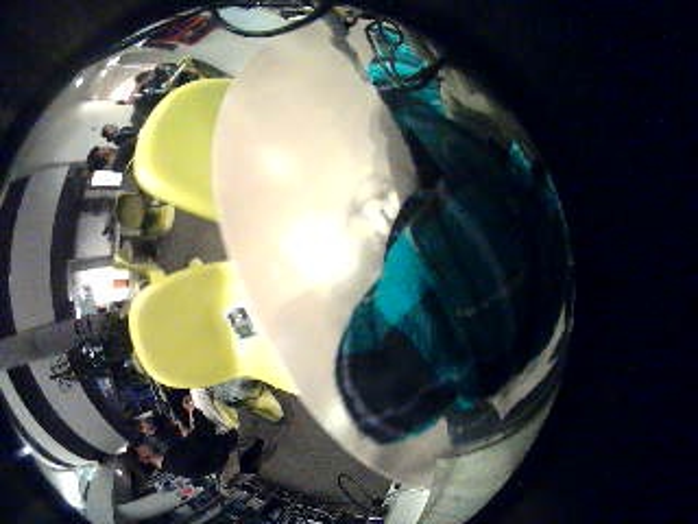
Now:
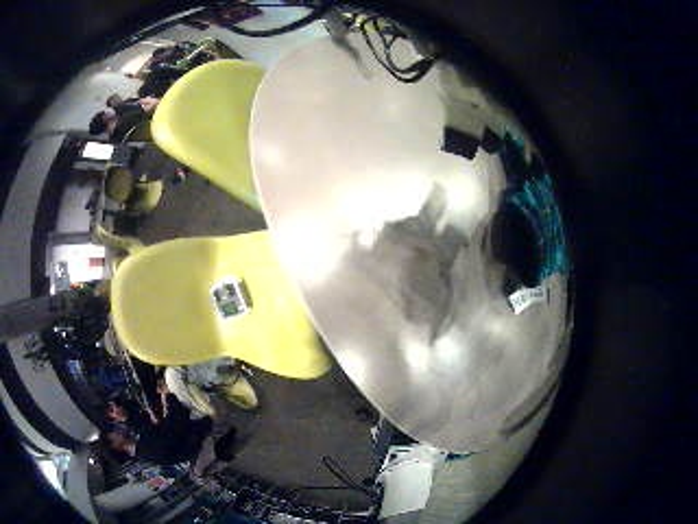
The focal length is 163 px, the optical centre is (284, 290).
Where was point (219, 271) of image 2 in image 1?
[232, 296]
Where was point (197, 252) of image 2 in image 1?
[210, 279]
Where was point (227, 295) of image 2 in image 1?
[241, 318]
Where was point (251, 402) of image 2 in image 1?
[278, 414]
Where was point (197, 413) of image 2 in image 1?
[223, 428]
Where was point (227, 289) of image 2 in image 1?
[240, 312]
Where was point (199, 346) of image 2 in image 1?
[215, 367]
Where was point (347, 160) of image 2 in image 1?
[308, 192]
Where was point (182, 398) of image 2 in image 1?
[207, 413]
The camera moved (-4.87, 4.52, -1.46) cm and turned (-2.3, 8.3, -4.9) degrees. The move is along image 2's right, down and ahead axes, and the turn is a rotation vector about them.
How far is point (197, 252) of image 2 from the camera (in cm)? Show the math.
Match in image 1: (210, 279)
Lens distortion: too large to triangulate
Depth ~ 54.4 cm
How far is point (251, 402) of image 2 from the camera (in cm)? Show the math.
Match in image 1: (278, 414)
Lens distortion: too large to triangulate
Depth ~ 123.1 cm
